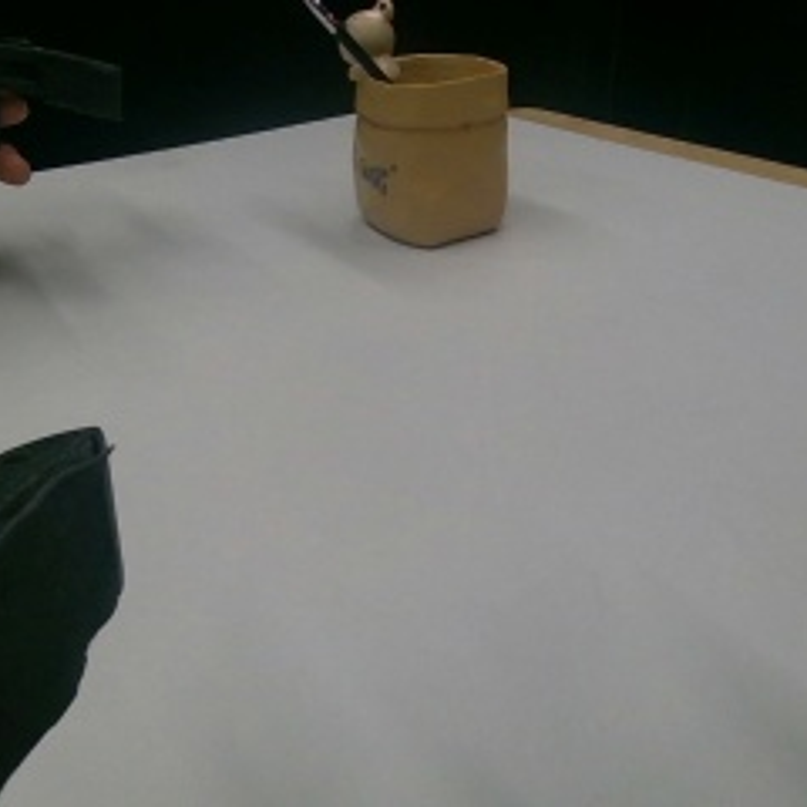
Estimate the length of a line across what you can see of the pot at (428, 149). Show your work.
True span: about 7.4 cm
Edges: (354, 151), (506, 151)
Apparent span = 506 - 354 = 152 px
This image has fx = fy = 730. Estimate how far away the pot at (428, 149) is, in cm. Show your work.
Distance from the camera = focal length * true span / apparent span = 730 * 7.4 / 152 = 35.5 cm
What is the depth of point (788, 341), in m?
0.274
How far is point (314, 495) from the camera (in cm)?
21.0
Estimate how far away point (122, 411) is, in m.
0.251
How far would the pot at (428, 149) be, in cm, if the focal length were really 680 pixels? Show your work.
Distance from the camera = focal length * true span / apparent span = 680 * 7.4 / 152 = 33.1 cm
